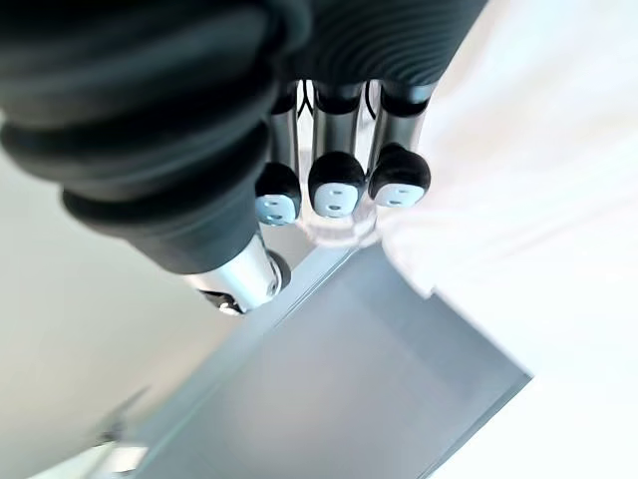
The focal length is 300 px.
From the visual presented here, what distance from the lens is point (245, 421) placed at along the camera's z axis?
3.402 ft

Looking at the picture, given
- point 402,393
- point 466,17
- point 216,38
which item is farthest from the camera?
point 402,393

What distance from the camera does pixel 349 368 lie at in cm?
101.9

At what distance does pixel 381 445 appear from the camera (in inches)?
36.85

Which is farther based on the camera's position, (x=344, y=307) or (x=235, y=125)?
(x=344, y=307)

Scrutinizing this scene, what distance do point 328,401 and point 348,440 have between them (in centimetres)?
12.7

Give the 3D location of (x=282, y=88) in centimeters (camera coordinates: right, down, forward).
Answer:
(-0.9, -5.2, 9.6)

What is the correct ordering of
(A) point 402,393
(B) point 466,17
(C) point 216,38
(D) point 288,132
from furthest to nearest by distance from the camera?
(A) point 402,393
(D) point 288,132
(B) point 466,17
(C) point 216,38

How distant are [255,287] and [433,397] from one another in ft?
3.38

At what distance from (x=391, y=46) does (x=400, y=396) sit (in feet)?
3.49

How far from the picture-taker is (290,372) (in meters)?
1.05

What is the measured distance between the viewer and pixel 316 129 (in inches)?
4.74

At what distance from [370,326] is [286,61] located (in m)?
1.04

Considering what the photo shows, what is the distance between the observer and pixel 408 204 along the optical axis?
123mm

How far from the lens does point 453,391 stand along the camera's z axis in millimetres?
933

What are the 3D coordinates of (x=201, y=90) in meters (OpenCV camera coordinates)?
(-0.017, -0.026, 0.048)

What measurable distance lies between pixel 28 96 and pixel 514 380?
1.16 metres

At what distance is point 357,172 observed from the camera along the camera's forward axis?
0.384 ft

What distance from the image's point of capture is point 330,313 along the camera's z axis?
1083mm

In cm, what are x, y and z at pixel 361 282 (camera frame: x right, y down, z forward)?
(18.3, 11.5, 109.1)

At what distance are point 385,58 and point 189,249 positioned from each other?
6.5 centimetres

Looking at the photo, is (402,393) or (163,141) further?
(402,393)

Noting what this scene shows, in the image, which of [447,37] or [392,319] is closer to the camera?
[447,37]
